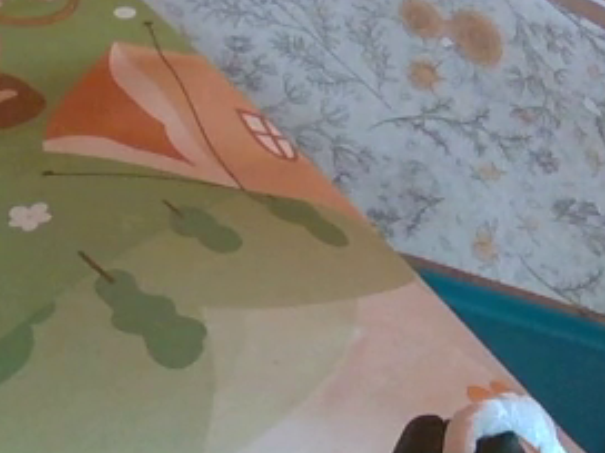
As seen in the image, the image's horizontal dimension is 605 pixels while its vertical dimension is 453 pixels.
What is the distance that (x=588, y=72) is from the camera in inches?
21.83

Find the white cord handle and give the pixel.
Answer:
(510, 425)

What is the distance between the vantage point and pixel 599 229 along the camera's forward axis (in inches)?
20.08

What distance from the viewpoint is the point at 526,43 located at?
0.538m

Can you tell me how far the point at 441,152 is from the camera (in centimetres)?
47.8

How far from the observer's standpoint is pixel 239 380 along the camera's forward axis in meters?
0.245

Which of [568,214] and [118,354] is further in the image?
[568,214]

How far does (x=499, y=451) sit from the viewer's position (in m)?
0.080

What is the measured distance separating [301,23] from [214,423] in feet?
0.928

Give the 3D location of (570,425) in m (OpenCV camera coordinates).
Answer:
(0.140, 0.105, 0.448)

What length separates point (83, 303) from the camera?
0.248 metres

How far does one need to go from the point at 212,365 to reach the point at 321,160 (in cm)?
21.4

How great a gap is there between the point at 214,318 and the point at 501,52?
1.103 feet

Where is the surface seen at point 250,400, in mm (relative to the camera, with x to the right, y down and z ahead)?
(-13, 47, 243)

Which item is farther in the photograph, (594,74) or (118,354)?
(594,74)

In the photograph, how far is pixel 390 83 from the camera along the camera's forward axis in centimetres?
48.0

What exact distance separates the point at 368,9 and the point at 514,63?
104 millimetres
